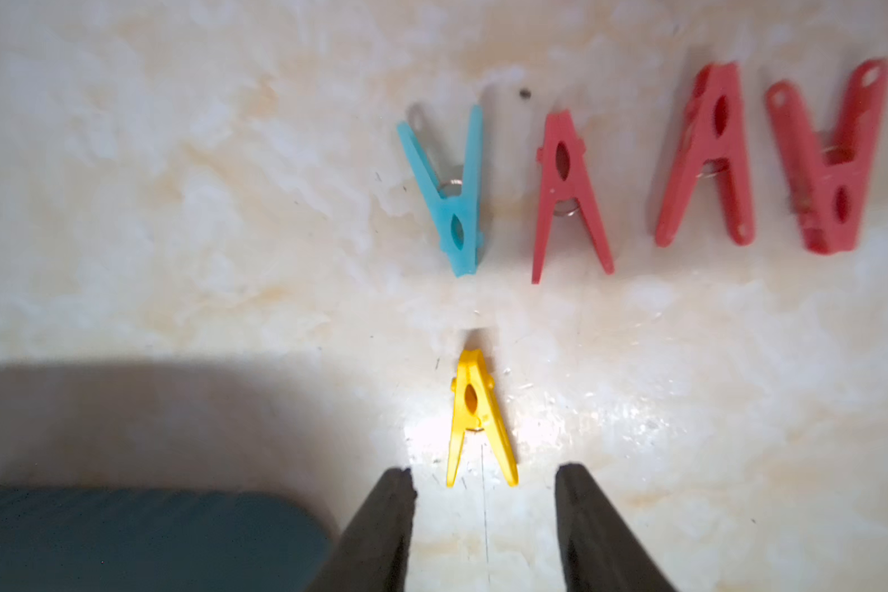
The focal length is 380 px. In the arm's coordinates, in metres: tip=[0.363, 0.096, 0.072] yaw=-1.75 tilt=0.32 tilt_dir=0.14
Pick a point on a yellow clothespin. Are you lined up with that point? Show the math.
Yellow clothespin: pixel (477, 412)
Spot straight below the gripper: (494, 398)
Error right in the picture ≈ -0.006 m
Error up in the picture ≈ -0.006 m
Picture right, in the arm's axes = (cos(yaw), sin(yaw)) = (cos(-1.75), sin(-1.75)) = (-0.178, -0.984)
Picture up, in the arm's axes = (-sin(yaw), cos(yaw)) = (0.984, -0.178)
Move = error right × picture right + error up × picture up = -0.006 × (-0.178, -0.984) + (-0.006) × (0.984, -0.178) = (-0.005, 0.007) m
Target = tip + move = (0.363, 0.096) + (-0.005, 0.007) = (0.358, 0.103) m
Distance to move = √((-0.005)² + 0.007²) = 0.009 m
Lined up (within 0.02 m)? 0.009 < 0.02, so yes
